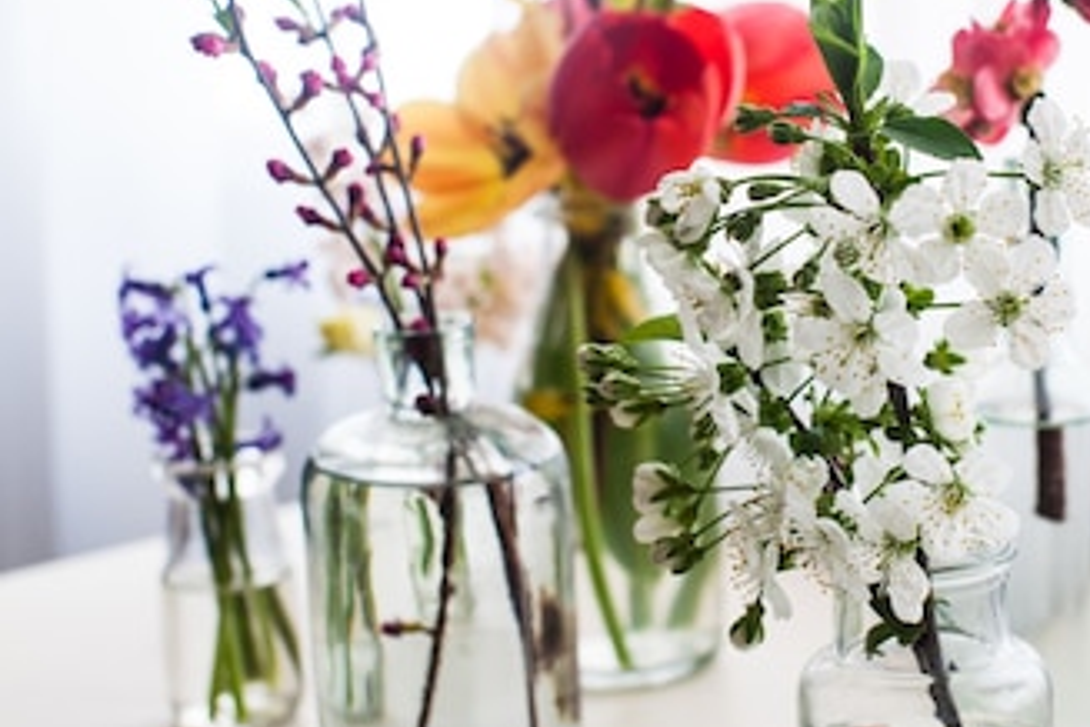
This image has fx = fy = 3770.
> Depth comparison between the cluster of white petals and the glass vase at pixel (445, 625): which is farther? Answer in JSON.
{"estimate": "glass vase"}
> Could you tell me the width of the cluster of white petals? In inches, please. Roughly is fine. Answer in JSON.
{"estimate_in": 5}
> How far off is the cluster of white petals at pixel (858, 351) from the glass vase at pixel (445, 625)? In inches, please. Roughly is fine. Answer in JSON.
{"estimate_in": 8}
